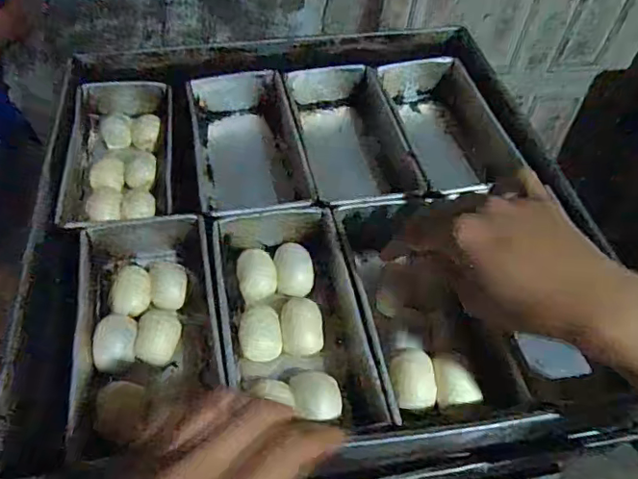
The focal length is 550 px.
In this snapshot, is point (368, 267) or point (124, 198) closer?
point (368, 267)

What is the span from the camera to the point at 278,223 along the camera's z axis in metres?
0.491

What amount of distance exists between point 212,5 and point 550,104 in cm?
108.1

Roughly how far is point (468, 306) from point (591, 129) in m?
1.512

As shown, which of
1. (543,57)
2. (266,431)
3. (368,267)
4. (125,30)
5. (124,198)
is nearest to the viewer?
(266,431)

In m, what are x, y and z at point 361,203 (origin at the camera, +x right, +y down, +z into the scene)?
(0.037, -0.032, 0.480)

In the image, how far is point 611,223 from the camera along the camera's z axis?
1706 mm

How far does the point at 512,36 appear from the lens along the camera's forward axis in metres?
1.498

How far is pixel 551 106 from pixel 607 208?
350 millimetres

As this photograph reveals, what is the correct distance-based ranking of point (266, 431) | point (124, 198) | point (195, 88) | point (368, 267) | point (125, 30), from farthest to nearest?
point (125, 30), point (195, 88), point (124, 198), point (368, 267), point (266, 431)

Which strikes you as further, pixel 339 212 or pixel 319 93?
pixel 319 93

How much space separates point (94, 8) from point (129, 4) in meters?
0.071

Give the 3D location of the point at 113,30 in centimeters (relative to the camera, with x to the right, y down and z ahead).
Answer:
(-44.2, -44.9, 114.9)

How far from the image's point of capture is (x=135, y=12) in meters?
1.136

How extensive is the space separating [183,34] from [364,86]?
722 millimetres

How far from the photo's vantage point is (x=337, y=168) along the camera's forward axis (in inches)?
22.86

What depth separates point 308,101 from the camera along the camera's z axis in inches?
24.81

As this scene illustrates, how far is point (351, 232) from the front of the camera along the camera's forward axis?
1.555ft

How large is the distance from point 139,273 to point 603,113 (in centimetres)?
161.4

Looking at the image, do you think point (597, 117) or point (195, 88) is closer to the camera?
point (195, 88)

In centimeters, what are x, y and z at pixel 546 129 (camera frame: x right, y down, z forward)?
(71.4, -34.8, 176.3)

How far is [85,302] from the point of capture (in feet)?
1.315

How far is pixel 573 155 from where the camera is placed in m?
1.774
